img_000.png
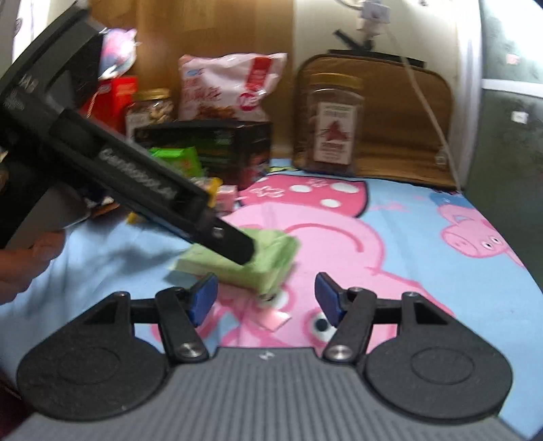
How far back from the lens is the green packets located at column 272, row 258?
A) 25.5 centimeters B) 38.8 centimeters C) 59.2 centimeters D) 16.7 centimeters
D
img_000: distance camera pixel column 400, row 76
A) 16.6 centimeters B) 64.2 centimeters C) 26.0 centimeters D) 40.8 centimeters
D
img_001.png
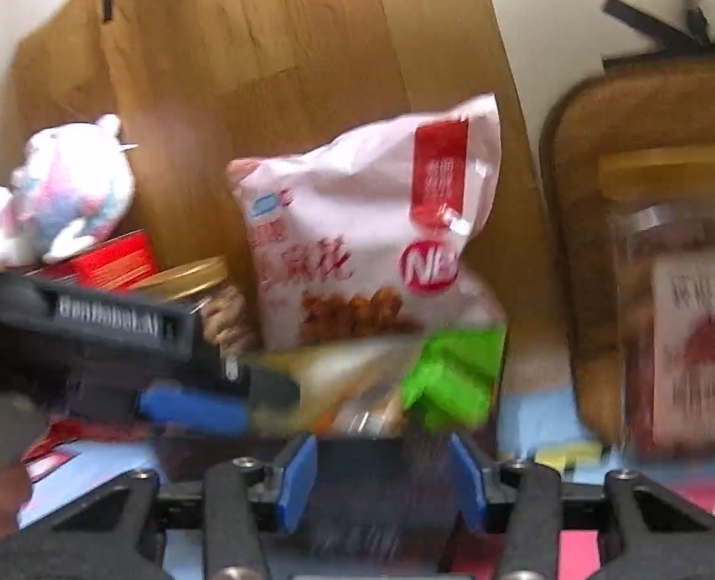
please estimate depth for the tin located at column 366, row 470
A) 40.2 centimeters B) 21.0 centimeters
B
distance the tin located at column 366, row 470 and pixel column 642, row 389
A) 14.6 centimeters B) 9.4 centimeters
A
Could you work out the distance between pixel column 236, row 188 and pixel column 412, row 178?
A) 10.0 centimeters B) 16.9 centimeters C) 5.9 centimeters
B
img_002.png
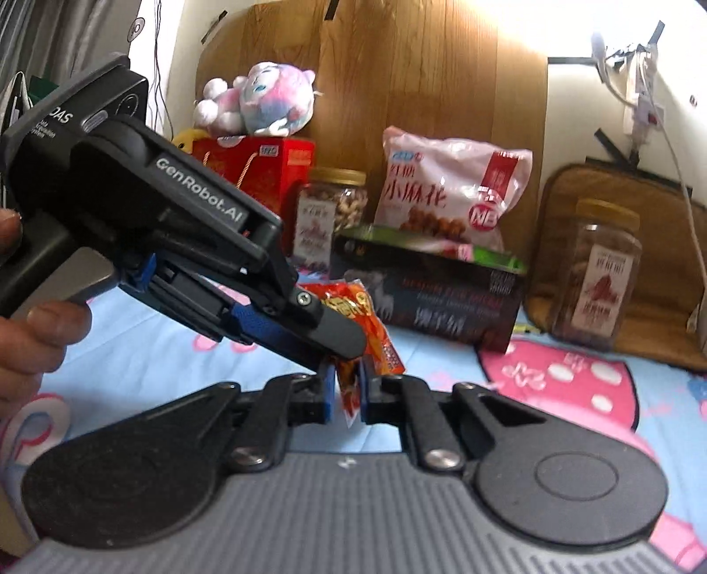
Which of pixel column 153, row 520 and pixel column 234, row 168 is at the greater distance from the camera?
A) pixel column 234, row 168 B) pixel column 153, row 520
A
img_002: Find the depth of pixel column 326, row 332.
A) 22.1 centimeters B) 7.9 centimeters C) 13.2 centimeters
C
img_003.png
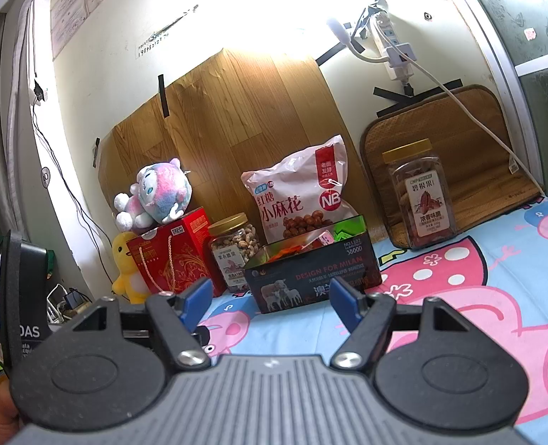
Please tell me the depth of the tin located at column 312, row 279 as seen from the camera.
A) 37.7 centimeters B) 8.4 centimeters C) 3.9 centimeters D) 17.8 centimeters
A
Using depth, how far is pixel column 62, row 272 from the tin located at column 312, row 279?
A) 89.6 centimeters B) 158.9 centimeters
A
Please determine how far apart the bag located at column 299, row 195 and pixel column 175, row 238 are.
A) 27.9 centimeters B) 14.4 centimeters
A
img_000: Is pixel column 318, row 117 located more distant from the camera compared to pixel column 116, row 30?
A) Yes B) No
B
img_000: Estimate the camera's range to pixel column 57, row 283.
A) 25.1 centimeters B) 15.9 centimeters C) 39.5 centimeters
B
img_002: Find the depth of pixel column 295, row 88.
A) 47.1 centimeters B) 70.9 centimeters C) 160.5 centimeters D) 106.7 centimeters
A
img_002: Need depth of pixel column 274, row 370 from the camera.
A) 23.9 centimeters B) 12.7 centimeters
A
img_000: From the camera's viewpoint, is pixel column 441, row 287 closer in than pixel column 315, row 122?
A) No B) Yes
B
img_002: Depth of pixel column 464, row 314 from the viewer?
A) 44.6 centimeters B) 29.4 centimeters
B
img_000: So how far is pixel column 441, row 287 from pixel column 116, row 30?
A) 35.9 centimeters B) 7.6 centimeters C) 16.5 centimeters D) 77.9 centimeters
D
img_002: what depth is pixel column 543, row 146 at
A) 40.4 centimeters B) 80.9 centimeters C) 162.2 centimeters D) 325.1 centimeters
A
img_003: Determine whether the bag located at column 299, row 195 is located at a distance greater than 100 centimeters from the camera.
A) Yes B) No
B
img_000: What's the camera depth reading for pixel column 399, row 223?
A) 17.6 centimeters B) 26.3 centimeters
B
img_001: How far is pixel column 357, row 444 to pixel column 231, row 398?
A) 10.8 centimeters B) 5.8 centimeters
B
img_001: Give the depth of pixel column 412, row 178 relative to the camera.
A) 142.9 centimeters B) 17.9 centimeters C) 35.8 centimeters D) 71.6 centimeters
C
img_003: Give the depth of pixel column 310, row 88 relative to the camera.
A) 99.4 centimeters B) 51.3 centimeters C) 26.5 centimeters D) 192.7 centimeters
B
